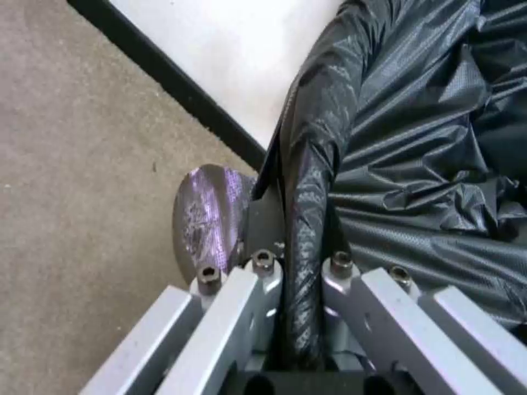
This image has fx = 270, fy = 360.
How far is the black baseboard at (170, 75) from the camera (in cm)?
51.8
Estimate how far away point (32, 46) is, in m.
0.418
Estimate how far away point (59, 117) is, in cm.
41.0
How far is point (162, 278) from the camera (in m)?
0.435
